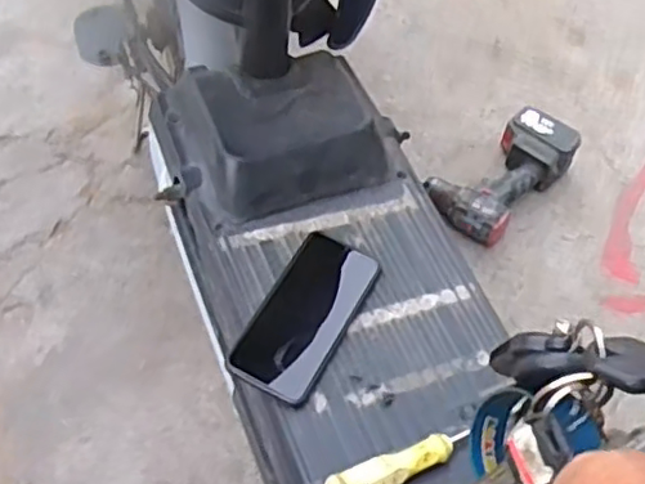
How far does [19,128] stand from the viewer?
120.8 centimetres

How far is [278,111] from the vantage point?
2.442 feet

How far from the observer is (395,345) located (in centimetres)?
67.3

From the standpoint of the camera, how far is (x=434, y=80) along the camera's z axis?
1.329m

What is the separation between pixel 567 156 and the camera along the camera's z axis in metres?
1.174

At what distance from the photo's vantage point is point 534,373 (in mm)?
275

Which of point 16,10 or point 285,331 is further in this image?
point 16,10

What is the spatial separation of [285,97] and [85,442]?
1.660ft

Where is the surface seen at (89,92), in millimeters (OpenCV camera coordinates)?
(-389, -251, 1258)

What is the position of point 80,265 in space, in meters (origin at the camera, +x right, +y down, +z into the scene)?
(-0.341, 0.033, 1.066)

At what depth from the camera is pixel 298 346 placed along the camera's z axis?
657 millimetres

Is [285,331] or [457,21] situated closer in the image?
[285,331]

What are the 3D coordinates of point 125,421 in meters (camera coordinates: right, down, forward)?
(-0.245, 0.223, 0.944)

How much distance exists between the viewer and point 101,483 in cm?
91.0

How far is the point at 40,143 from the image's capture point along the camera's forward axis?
1190mm

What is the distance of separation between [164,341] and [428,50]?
72.7 cm

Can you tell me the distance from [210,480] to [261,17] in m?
0.552

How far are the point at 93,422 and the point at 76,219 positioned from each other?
0.308m

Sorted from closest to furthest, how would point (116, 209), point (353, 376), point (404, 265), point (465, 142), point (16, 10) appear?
point (353, 376) < point (404, 265) < point (116, 209) < point (465, 142) < point (16, 10)

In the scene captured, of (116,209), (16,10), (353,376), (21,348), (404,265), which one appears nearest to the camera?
(353,376)

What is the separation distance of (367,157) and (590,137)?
68.2 cm

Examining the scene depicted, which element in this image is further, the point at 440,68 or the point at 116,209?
the point at 440,68

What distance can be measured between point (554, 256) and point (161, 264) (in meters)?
0.585
